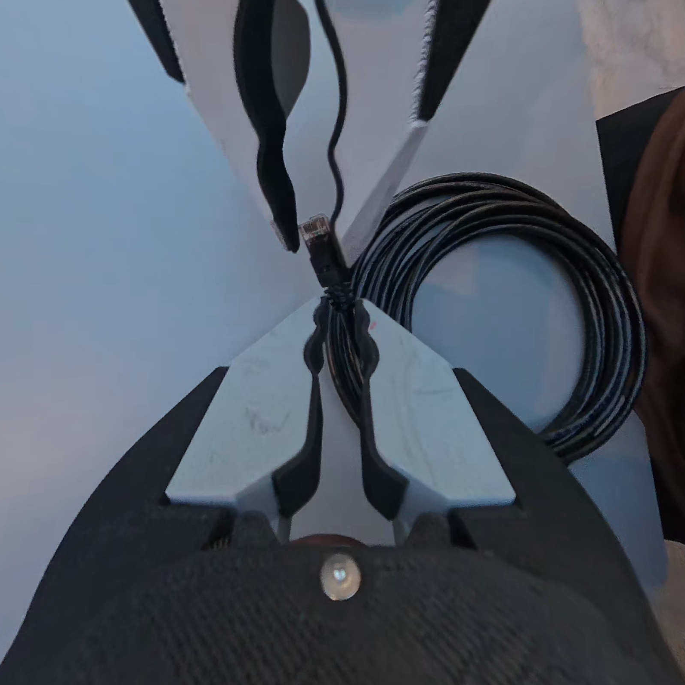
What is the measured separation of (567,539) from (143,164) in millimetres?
251

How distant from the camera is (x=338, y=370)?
8.40 inches

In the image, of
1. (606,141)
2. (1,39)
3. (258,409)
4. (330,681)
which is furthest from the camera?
(606,141)

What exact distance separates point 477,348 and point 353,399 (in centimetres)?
9.5

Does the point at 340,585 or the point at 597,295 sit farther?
the point at 597,295

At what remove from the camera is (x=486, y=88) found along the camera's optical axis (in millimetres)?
241

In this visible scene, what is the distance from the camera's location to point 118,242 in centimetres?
19.8

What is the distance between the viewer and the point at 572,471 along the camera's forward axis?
250 mm

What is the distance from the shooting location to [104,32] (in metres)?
0.197

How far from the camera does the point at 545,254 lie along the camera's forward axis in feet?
0.813

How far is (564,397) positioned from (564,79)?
23.5cm

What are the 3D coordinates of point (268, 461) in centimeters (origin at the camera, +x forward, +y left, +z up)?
(7.1, 1.5, -2.4)

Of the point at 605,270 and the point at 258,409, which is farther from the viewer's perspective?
the point at 605,270

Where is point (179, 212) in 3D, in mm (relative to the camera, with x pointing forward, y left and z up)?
(205, 97, 77)

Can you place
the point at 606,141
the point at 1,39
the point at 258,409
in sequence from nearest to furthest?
the point at 258,409, the point at 1,39, the point at 606,141

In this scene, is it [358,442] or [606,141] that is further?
[606,141]

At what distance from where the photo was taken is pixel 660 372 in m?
0.234

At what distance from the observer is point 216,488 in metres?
0.066

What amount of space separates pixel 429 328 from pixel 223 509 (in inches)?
7.51

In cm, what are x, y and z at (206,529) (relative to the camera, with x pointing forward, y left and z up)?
(6.0, 2.3, -3.2)

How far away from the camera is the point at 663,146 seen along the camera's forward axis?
24.9 centimetres

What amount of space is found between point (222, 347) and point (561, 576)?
0.623 ft

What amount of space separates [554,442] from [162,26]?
0.270 meters
